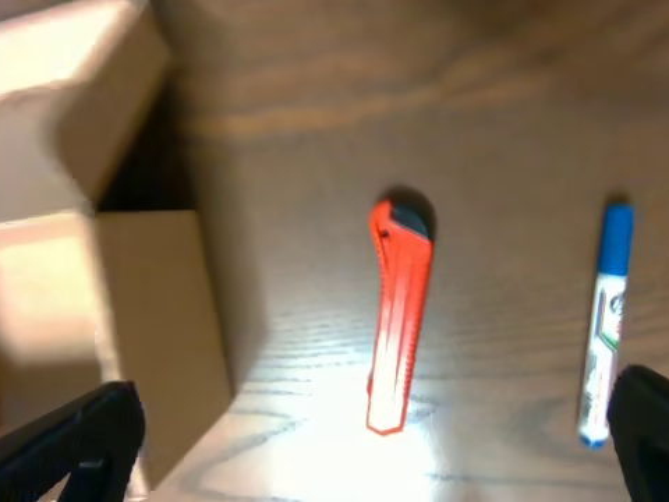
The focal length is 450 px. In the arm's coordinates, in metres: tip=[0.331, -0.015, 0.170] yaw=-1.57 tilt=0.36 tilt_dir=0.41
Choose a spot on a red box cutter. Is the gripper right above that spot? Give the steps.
Red box cutter: pixel (404, 244)
Going straight down, the gripper lands at: (403, 281)
Offset right in the image ≈ 0.001 m
Offset up in the image ≈ 0.022 m
Image right, in the arm's axes = (cos(yaw), sin(yaw)) = (cos(-1.57), sin(-1.57)) = (0.001, -1.000)
Image up, in the arm's axes = (-sin(yaw), cos(yaw)) = (1.000, 0.001)
Move = offset right * image right + offset up * image up = 0.001 * (0.001, -1.000) + 0.022 * (1.000, 0.001) = (0.022, -0.001) m
New position = tip + move = (0.331, -0.015) + (0.022, -0.001) = (0.353, -0.016) m
Distance to move = sqrt(0.022^2 + (-0.001)^2) = 0.022 m
Lined up (within 0.02 m)? 0.022 >= 0.02, so no
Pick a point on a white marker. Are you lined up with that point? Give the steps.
White marker: pixel (608, 306)
Going straight down, the gripper lands at: (403, 281)
Offset right in the image ≈ 0.111 m
Offset up in the image ≈ -0.009 m
Image right, in the arm's axes = (cos(yaw), sin(yaw)) = (cos(-1.57), sin(-1.57)) = (0.001, -1.000)
Image up, in the arm's axes = (-sin(yaw), cos(yaw)) = (1.000, 0.001)
Move = offset right * image right + offset up * image up = 0.111 * (0.001, -1.000) + (-0.009) * (1.000, 0.001) = (-0.009, -0.111) m
New position = tip + move = (0.331, -0.015) + (-0.009, -0.111) = (0.322, -0.126) m
Distance to move = sqrt((-0.009)^2 + (-0.111)^2) = 0.111 m
Lined up (within 0.02 m)? 0.111 >= 0.02, so no
